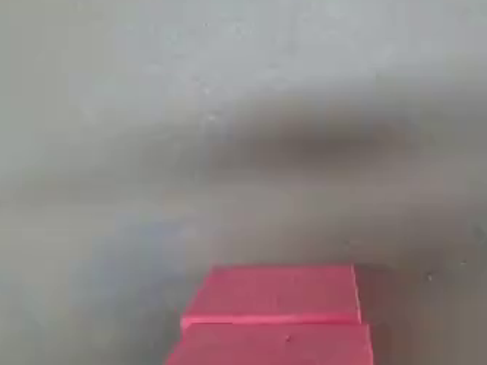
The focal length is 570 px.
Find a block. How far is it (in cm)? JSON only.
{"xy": [239, 294], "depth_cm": 21.3}
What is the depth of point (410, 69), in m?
0.229
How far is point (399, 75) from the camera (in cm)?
22.9
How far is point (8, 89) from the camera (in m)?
0.233
